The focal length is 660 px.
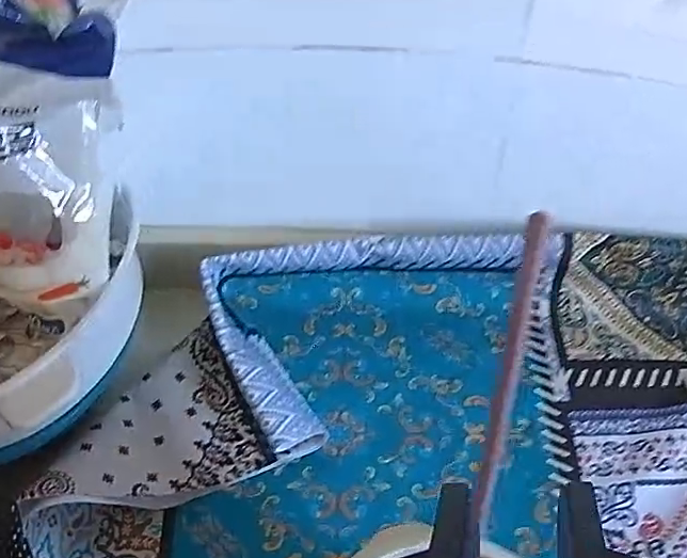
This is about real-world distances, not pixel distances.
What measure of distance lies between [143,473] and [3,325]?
0.375ft

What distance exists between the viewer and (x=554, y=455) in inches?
14.02

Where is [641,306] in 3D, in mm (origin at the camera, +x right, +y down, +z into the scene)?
(210, 18, 430)

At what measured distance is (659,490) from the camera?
0.335 m

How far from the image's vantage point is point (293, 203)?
422 mm

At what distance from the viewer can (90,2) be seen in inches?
9.65

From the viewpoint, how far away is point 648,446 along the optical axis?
13.93 inches

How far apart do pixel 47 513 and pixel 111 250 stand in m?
0.145

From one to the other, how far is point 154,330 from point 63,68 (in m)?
0.209

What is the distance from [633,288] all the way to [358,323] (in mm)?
191

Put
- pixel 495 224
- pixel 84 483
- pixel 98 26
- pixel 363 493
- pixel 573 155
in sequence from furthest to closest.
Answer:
pixel 495 224 → pixel 573 155 → pixel 363 493 → pixel 84 483 → pixel 98 26

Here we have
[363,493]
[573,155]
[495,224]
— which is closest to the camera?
[363,493]

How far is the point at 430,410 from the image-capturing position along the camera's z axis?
38.3 cm

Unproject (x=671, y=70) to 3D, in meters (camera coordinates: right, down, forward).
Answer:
(0.180, -0.124, 0.328)

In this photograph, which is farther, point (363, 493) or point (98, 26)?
point (363, 493)

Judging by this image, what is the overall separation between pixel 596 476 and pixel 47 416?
0.300 metres

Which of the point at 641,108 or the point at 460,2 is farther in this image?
the point at 641,108

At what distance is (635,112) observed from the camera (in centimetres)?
35.1

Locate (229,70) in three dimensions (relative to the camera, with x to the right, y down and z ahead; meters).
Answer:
(-0.069, -0.117, 0.360)

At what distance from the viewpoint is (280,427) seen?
0.342m

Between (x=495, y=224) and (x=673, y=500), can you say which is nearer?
(x=673, y=500)

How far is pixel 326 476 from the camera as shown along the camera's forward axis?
0.354m

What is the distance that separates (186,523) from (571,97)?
321mm
